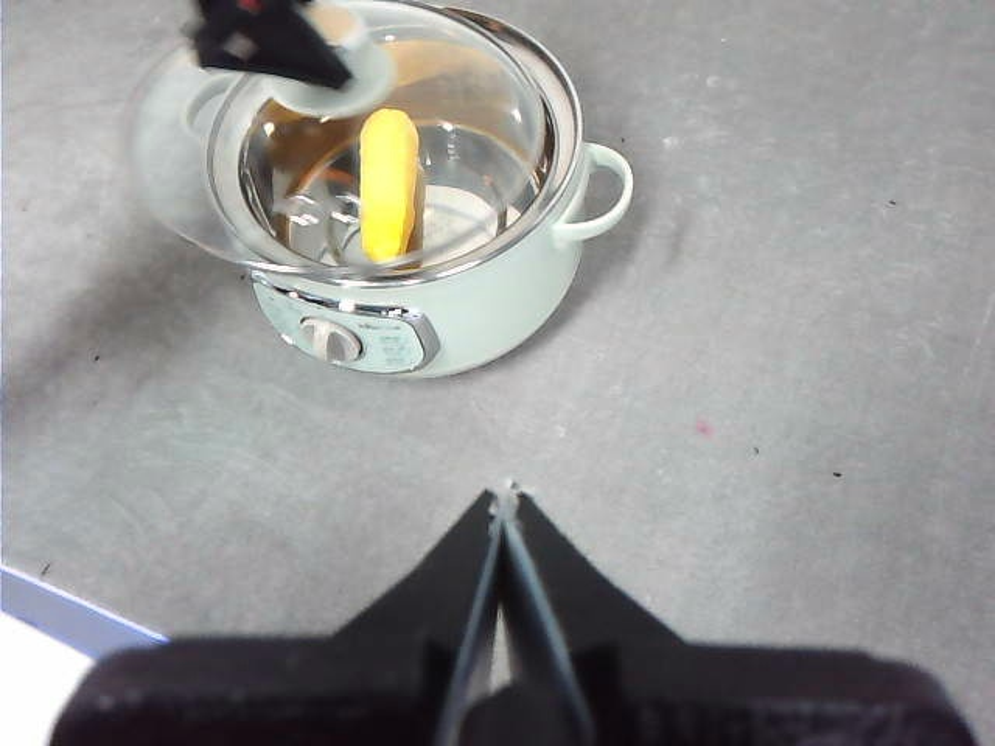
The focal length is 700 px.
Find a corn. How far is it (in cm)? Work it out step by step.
Pixel: (391, 182)
Opposite edges: (359, 186), (417, 186)
Span in pixels = 417 − 359 = 58 px
Real span ≈ 3.9 cm
Depth = focal length × real span ÷ span in pixels = 700 × 3.9 ÷ 58 = 47.1 cm
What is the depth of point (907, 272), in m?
0.531
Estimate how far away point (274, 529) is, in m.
0.470
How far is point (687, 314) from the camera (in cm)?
52.5
